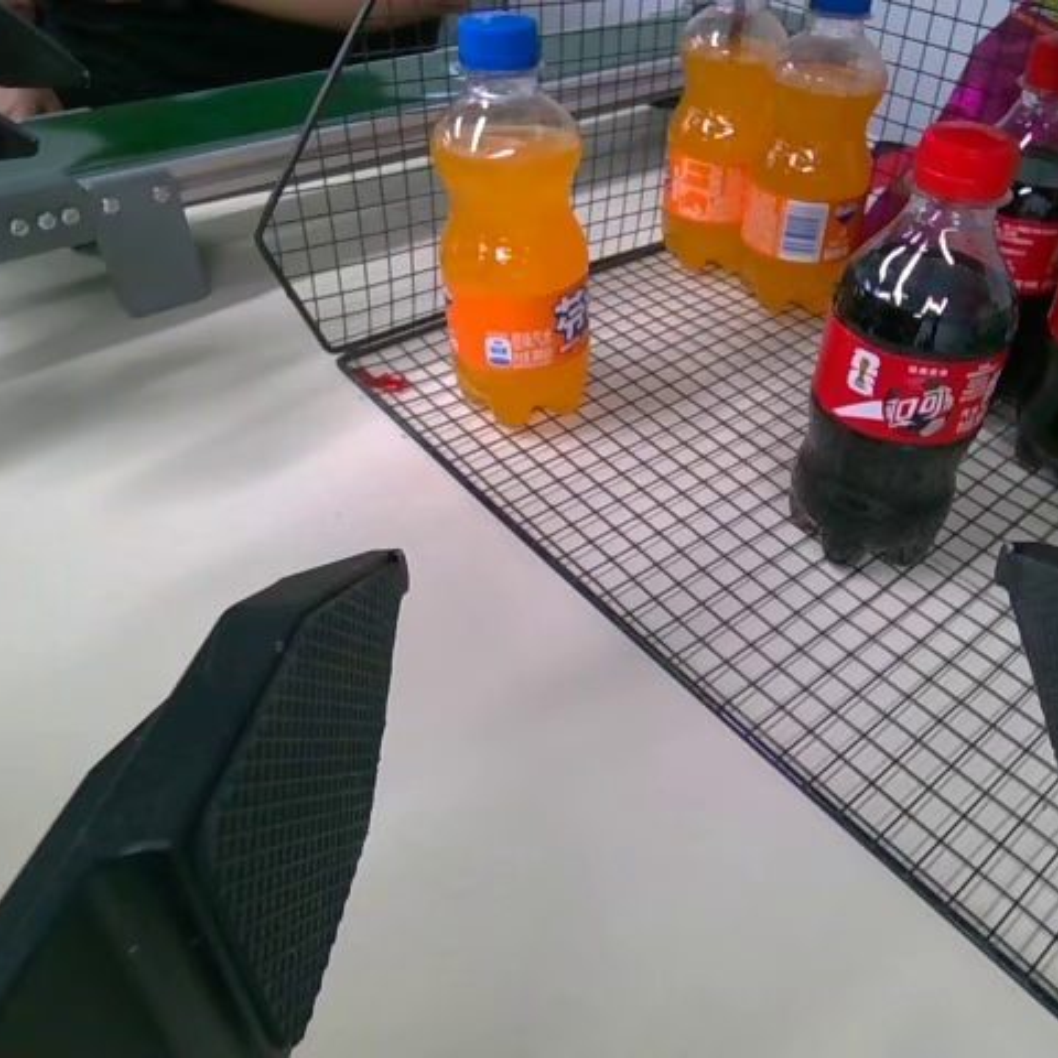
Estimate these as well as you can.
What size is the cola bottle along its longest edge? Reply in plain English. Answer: About 15.4 centimeters, I think.
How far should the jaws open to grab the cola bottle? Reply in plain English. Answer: Around 6.0 centimeters across.
